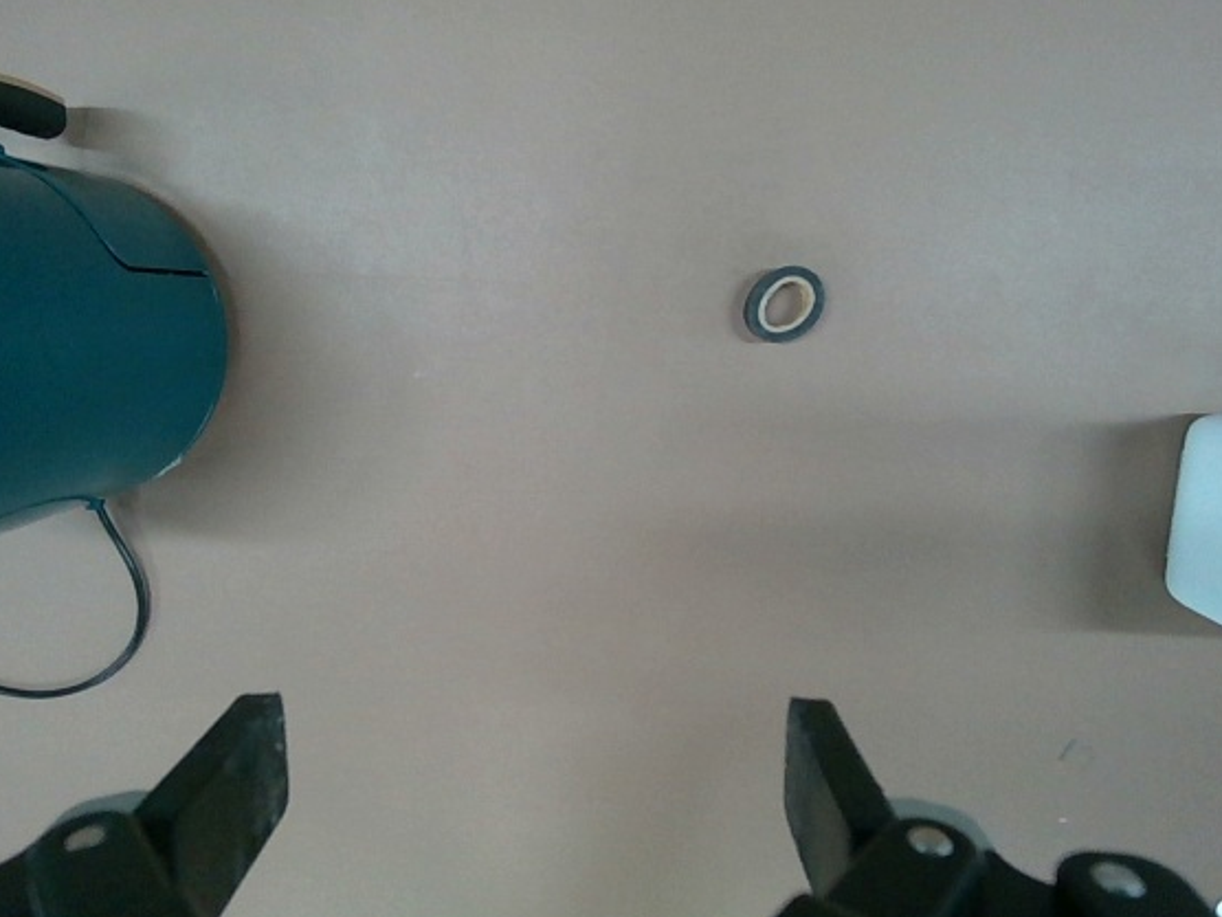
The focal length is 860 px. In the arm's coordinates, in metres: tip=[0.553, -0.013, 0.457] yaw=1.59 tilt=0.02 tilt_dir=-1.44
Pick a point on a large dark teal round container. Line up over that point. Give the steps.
Large dark teal round container: at (31, 335)
Where the gripper would land: (587, 459)
Error right in the picture ≈ -0.267 m
Error up in the picture ≈ 0.091 m
Picture right, in the arm's axes = (cos(yaw), sin(yaw)) = (cos(1.59), sin(1.59)) = (-0.019, 1.000)
Picture up, in the arm's axes = (-sin(yaw), cos(yaw)) = (-1.000, -0.019)
Move = error right × picture right + error up × picture up = -0.267 × (-0.019, 1.000) + 0.091 × (-1.000, -0.019) = (-0.086, -0.269) m
Goal = tip + move = (0.553, -0.013) + (-0.086, -0.269) = (0.467, -0.282) m
Length of the move = √((-0.086)² + (-0.269)²) = 0.282 m
Lined up before the move (within 0.02 m)? 0.282 ≥ 0.02, so no
